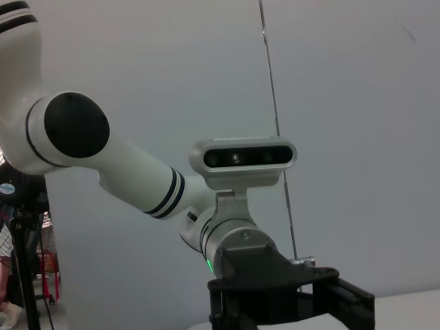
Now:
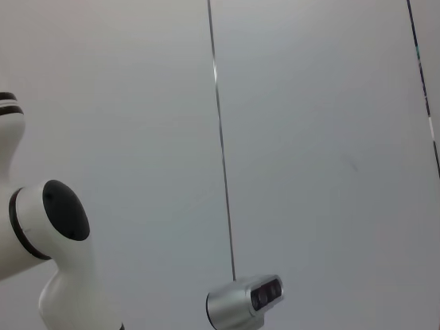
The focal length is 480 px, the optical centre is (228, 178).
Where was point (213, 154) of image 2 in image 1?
[256, 38]
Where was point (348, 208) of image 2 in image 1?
[405, 84]
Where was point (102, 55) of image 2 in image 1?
out of view
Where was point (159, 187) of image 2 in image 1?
[203, 78]
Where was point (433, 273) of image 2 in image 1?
out of view
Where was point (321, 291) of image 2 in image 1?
[374, 172]
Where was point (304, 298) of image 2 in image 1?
[356, 180]
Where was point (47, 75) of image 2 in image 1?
out of view
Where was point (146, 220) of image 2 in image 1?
[194, 113]
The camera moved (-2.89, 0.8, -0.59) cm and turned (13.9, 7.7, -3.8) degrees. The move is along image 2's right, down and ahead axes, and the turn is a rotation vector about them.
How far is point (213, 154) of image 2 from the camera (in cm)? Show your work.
Same point in image 1: (256, 38)
Lens distortion: small
With the camera's turn undone = (256, 38) rotated by (-13.9, -7.7, 3.8) degrees = (196, 158)
Disparity in x = 196 - 213 = -17 px
Pixels from centre = 196 - 228 = -32 px
Depth = (focal length · move right - pixels from centre · move ahead) / disparity = (480 · (-2.89) - (-32) · (-0.59)) / (-17) = (-1387.2 - 18.88) / (-17) = -1406.08 / (-17) = 82.7 cm
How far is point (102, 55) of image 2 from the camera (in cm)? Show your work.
Same point in image 1: out of view, so can't triangulate
Estimated depth ≈ 82.3 cm
